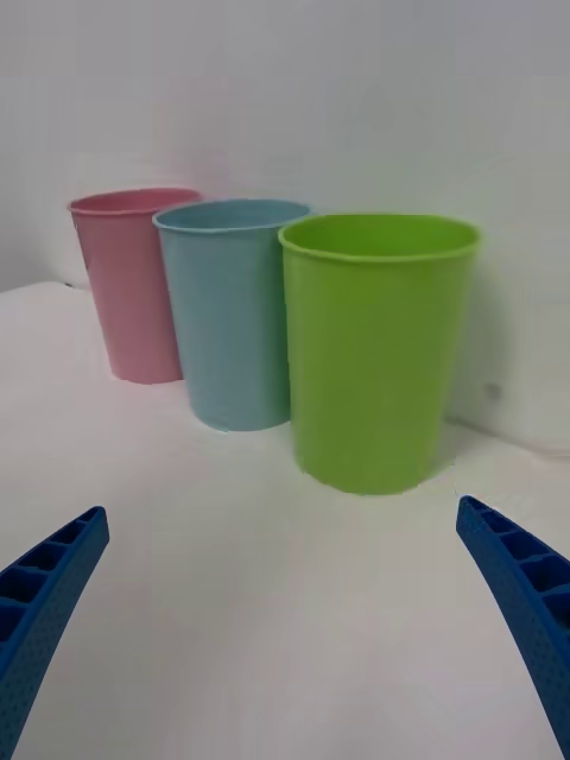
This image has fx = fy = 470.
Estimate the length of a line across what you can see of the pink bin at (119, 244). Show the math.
True size ≈ 26.4 cm
Edges: (134, 190), (134, 381)
Apparent size = 381 - 190 = 191 px
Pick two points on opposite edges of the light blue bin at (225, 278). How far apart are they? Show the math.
True size ≈ 26.5 cm
Edges: (231, 200), (231, 429)
Apparent size = 429 - 200 = 229 px
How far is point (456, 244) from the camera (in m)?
0.391
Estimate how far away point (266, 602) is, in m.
0.340
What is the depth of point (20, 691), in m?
0.088
